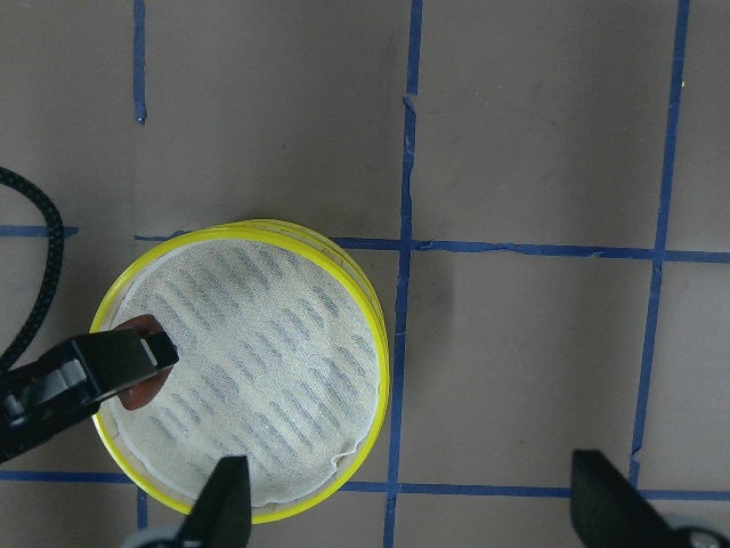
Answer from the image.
distance from camera to the spot at [520, 505]? A rough figure will do. Spell it out.
fifty-two centimetres

What is the Euclidean distance between the spot at [420, 171] and the spot at [290, 484]? A rough figure will do. Spell it out.
twenty-nine centimetres

Which is farther away in this picture, the spot at [468, 387] or the spot at [290, 484]?
the spot at [468, 387]

what depth is the spot at [420, 171] at
A rough figure will do. Spell it out.
forty-eight centimetres

What depth would a depth sensor at the camera report for the spot at [342, 215]? A rough figure will do. Spell it out.
forty-eight centimetres

What's the distance to the spot at [191, 179] from the camera position? A rough figure will do. Spell it out.
forty-eight centimetres

